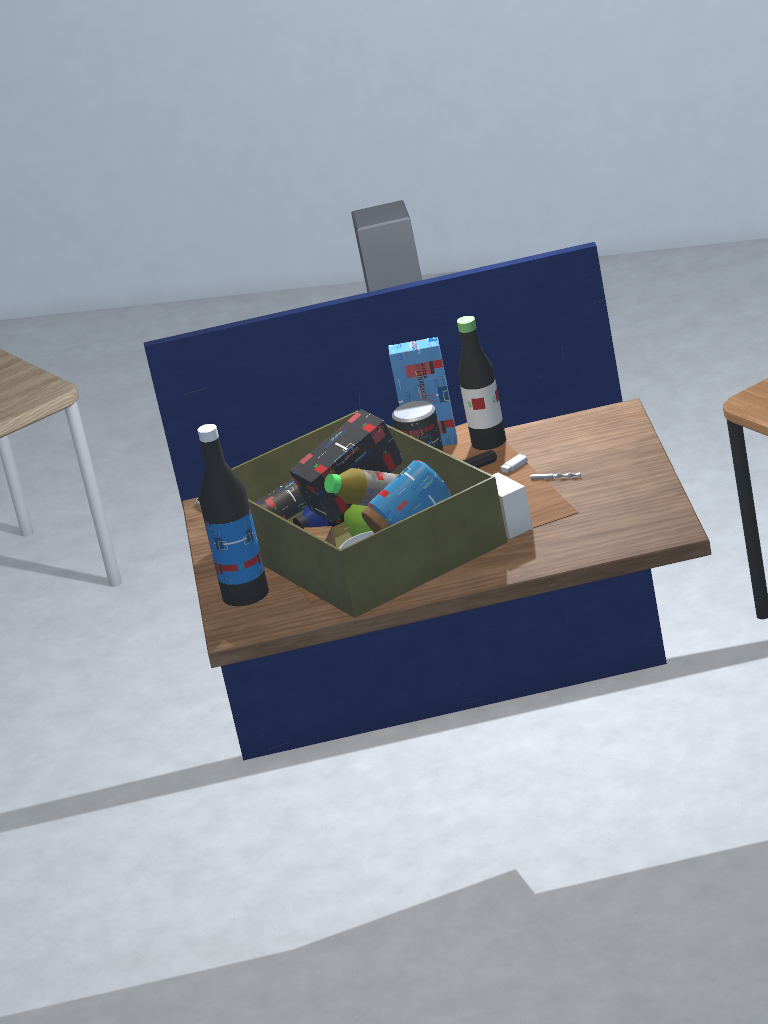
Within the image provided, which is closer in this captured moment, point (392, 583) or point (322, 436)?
point (392, 583)

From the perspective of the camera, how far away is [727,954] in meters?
5.392

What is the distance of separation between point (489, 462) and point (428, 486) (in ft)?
1.090

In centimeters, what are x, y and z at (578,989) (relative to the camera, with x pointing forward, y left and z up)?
(538.2, -31.9, -78.2)

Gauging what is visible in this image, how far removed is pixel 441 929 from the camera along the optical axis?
560.7cm

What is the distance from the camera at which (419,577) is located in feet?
17.021

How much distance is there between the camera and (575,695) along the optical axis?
20.385ft

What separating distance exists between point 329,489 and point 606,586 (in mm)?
1063

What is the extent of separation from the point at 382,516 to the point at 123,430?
8.310ft

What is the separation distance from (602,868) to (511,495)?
79.3 centimetres

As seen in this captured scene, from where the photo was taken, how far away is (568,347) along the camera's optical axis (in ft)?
19.494

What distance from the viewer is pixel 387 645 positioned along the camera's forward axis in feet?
20.207

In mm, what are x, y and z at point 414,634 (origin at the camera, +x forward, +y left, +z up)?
(6156, -57, -229)

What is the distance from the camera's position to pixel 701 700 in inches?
240.67

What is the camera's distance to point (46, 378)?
683.9cm

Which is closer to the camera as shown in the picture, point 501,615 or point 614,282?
point 501,615

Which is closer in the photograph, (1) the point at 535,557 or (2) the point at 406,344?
(1) the point at 535,557
